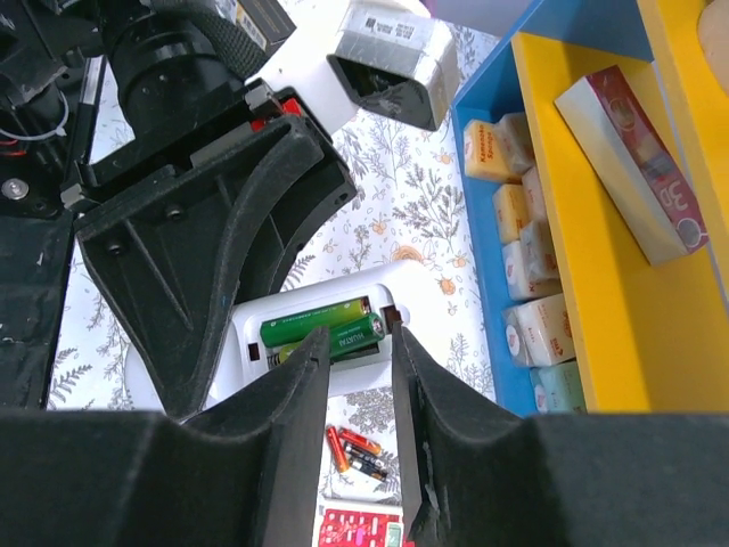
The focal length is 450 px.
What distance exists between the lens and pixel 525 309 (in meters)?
0.485

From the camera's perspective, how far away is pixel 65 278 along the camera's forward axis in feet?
1.305

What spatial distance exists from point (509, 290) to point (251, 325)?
417mm

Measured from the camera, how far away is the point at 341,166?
20.2 cm

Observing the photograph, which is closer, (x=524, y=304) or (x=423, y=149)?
(x=524, y=304)

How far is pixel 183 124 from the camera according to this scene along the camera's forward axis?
16.4 centimetres

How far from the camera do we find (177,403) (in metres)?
0.171

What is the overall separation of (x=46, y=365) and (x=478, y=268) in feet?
1.473

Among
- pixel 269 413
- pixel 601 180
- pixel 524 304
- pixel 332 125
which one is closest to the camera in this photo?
pixel 269 413

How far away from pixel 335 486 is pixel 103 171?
35.7 cm

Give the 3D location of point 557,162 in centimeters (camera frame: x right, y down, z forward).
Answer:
(19.0, -11.4, 43.9)

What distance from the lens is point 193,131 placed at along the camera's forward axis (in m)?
0.163

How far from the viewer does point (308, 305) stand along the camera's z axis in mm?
172

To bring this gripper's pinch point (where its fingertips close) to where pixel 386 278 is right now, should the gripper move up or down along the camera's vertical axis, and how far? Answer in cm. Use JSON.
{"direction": "up", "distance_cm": 1.9}

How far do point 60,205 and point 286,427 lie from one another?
43.9 centimetres

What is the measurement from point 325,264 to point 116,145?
0.240 meters

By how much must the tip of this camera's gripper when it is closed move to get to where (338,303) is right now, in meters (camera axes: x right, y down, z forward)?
(-0.008, -0.010, 0.017)

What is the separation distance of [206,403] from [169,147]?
0.100 metres

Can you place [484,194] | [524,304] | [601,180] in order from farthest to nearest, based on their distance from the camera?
[484,194] > [524,304] > [601,180]

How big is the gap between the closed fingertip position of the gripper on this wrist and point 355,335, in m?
0.009

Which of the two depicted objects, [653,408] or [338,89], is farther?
[653,408]

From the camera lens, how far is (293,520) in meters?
0.076

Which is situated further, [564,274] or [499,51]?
[499,51]

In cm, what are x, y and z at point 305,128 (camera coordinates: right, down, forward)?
(-2.1, -5.4, 16.2)

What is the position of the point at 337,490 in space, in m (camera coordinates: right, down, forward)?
(-0.026, 0.202, 0.425)

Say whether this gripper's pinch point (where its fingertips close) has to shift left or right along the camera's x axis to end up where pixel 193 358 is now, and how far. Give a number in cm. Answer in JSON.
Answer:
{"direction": "left", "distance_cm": 6.4}

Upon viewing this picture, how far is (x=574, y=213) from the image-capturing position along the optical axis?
42.8 centimetres
